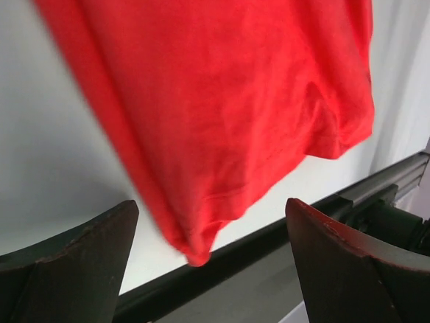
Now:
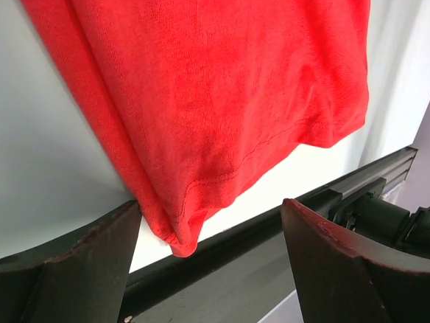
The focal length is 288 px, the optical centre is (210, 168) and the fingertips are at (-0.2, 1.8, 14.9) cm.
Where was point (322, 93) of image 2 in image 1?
[328, 108]
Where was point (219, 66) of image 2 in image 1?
[229, 91]
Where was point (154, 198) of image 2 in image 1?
[168, 210]
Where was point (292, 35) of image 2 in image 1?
[297, 57]
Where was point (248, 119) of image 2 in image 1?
[256, 137]
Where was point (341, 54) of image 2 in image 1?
[344, 71]
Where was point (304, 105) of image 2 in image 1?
[310, 119]
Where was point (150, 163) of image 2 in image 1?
[165, 179]
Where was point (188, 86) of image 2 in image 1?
[200, 110]
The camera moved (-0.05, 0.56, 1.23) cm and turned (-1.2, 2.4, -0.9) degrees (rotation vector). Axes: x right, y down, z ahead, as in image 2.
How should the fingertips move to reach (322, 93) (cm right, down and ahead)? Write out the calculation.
Match in image 1: (328, 108)
Lens distortion: small, but the point shifts too little to triangulate reliably
Depth by eye ≈ 22.0 cm
Right of the camera = (x - centre x) · depth / focal length = (322 - 210) · 22.0 / 288 = 8.6 cm
Down from the camera = (y - centre y) · depth / focal length = (93 - 168) · 22.0 / 288 = -5.7 cm
From the fingertips = (right, down, depth) - fingertips = (8.6, -5.7, 22.0) - (-0.2, 1.8, 14.9) = (8.8, -7.5, 7.1) cm
Between the fingers? no
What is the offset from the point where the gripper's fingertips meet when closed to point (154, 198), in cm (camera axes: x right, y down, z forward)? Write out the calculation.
Match in image 1: (168, 210)
Lens distortion: small
Without the rotation = (168, 210) rotated by (1.2, -2.4, 0.9) degrees = (155, 203)
Disparity in y = 203 - 198 = 5 px, too small to triangulate
Depth by eye ≈ 15.1 cm
Right of the camera = (x - centre x) · depth / focal length = (154 - 210) · 15.1 / 288 = -2.9 cm
Down from the camera = (y - centre y) · depth / focal length = (198 - 168) · 15.1 / 288 = 1.6 cm
From the fingertips = (right, down, depth) - fingertips = (-2.9, 1.6, 15.1) - (-0.2, 1.8, 14.9) = (-2.7, -0.2, 0.2) cm
Between the fingers? maybe
